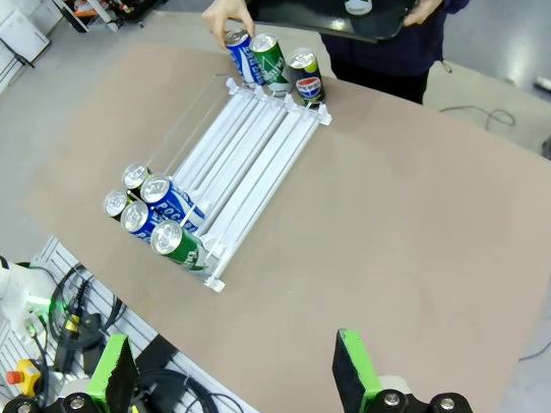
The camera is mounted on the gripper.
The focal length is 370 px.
Before the grasp: does the green can at pixel (173, 240) fit within a 3 inches grip aperture? Write 1 for yes and 0 for no.
1
Find the distance between the rack at pixel (232, 173) and the camera.
27 inches
Which one is more distant from the lens: the blue can at pixel (238, 41) or the green can at pixel (173, 240)?
the blue can
